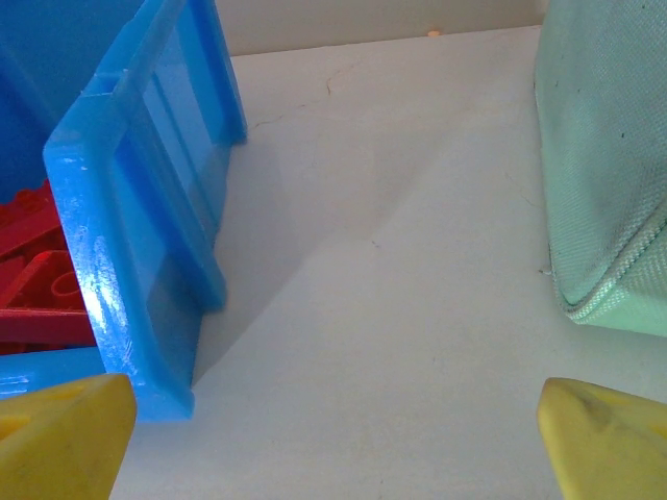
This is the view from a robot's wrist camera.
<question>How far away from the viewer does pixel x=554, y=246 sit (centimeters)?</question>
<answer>18.4</answer>
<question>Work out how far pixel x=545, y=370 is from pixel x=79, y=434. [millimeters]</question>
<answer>160</answer>
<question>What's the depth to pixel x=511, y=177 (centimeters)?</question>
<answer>23.7</answer>
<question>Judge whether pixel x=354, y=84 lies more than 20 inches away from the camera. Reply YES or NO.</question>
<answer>NO</answer>
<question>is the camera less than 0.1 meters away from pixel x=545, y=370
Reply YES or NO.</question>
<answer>NO</answer>
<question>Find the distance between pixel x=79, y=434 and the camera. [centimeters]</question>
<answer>7.6</answer>
